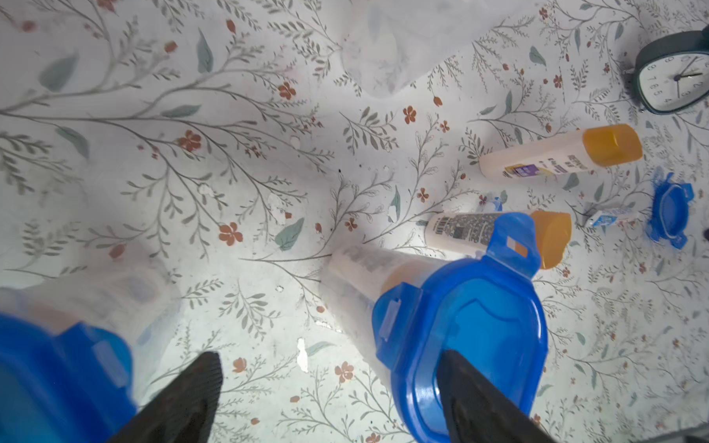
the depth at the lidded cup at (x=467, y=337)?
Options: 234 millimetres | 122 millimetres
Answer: 122 millimetres
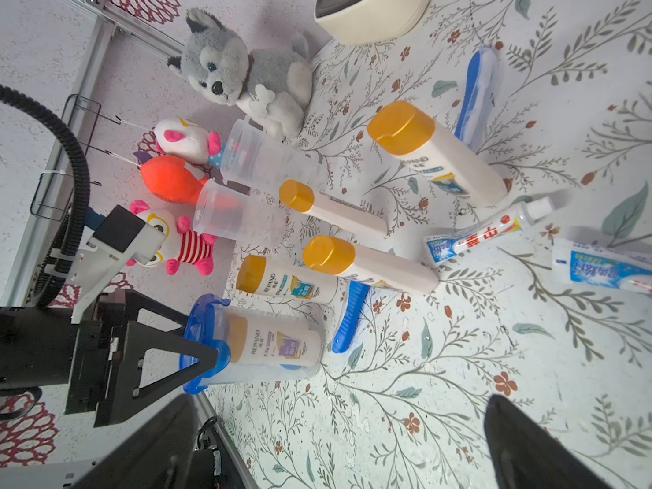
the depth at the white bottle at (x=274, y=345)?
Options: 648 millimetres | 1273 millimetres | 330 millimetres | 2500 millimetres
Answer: 330 millimetres
